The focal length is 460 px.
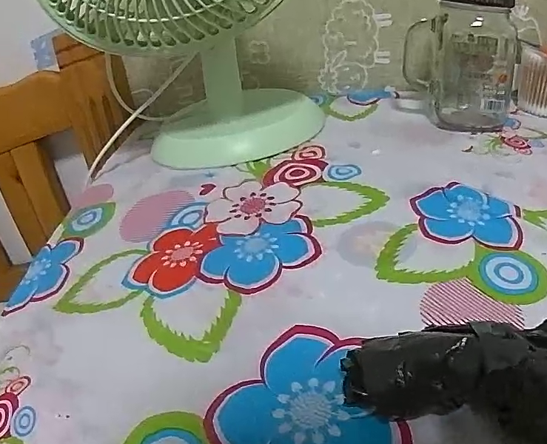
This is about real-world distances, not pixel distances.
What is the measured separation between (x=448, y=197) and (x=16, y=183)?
1.859ft

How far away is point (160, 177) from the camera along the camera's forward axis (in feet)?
1.30

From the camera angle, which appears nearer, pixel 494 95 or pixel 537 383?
pixel 537 383

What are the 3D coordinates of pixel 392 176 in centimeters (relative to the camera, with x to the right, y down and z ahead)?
(8.8, -3.6, 33.9)

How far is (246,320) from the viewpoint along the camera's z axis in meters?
0.23

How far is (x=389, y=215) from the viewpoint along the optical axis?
29.2 cm

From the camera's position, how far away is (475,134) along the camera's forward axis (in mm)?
400

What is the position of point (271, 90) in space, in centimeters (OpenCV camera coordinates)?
(-0.7, -14.8, 49.9)

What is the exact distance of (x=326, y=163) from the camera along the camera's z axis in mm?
371

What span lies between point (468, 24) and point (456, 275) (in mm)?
254

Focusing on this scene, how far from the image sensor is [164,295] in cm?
25.7

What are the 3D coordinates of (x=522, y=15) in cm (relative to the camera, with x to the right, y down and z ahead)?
(27.9, -27.4, 45.9)

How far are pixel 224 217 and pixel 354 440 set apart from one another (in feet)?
0.63

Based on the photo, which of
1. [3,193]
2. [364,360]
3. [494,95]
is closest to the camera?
[364,360]

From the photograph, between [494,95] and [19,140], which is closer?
[494,95]

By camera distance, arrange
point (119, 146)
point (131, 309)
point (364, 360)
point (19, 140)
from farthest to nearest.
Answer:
point (19, 140), point (119, 146), point (131, 309), point (364, 360)

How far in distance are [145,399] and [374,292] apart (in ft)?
0.42

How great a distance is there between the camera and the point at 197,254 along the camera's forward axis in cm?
28.6

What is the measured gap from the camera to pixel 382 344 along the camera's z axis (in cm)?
16.7

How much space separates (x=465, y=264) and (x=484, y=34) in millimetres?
242

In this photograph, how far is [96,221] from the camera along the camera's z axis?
1.154ft

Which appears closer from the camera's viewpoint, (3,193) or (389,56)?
(389,56)

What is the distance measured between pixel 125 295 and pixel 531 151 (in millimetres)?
351
